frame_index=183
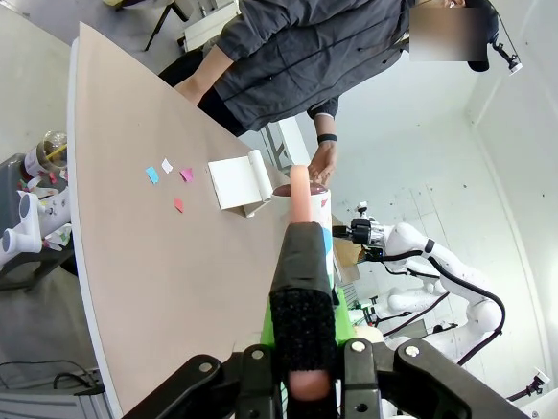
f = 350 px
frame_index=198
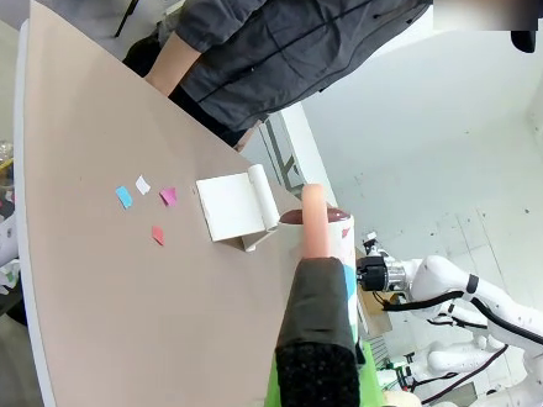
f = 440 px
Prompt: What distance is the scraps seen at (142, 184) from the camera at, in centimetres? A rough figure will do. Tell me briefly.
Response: Roughly 54cm.

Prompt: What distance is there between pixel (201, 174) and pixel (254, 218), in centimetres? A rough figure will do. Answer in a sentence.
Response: It's about 12cm.

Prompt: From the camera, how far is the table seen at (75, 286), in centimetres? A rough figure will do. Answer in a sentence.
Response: It's roughly 36cm from the lens.

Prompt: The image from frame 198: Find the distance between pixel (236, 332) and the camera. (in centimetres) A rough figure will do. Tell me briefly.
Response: Depth: 61cm.

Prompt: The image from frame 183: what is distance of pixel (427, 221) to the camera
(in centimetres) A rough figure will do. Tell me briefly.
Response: 399cm.

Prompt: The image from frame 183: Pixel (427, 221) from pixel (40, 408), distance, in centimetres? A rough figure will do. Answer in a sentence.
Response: The distance is about 421cm.

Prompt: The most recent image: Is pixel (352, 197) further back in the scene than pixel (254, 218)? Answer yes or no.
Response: yes

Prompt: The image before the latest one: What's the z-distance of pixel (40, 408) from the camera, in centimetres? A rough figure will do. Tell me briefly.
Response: Close to 43cm.

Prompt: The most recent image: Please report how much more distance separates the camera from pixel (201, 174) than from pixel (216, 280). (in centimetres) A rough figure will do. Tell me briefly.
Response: 9cm behind.

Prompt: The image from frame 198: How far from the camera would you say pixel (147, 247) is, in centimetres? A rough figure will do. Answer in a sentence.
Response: It's 50cm away.

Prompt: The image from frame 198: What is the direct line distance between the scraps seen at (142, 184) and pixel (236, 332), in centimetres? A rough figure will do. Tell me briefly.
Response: Around 25cm.

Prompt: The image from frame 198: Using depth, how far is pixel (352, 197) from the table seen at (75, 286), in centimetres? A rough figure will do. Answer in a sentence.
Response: The distance is about 435cm.

